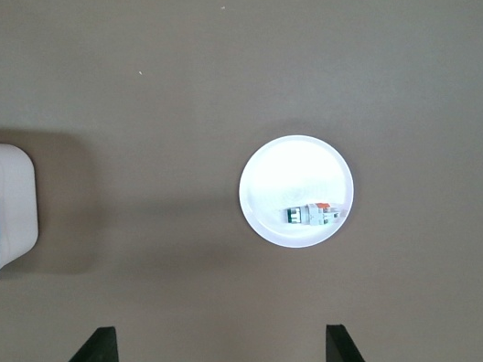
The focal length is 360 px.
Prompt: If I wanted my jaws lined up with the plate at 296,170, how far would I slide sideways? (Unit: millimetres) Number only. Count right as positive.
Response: 99

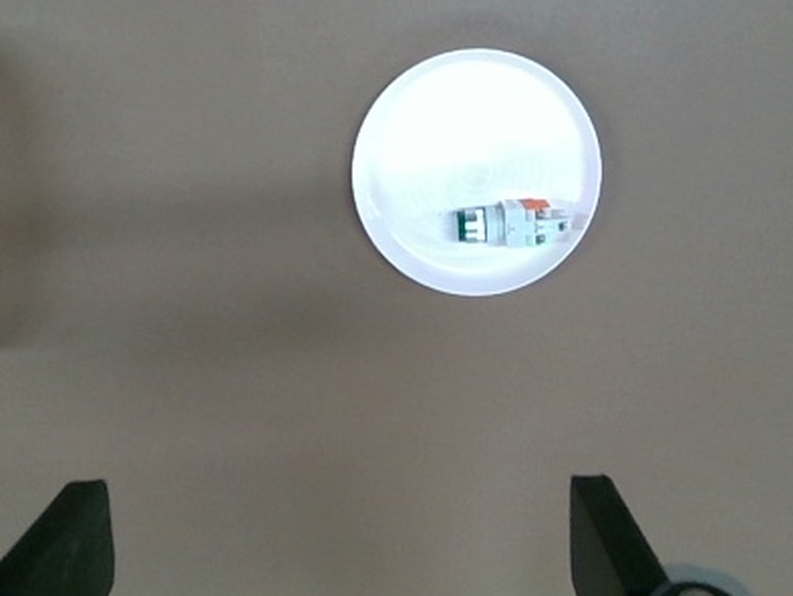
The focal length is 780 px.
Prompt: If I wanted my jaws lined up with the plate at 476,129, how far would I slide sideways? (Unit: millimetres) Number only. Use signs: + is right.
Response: 77

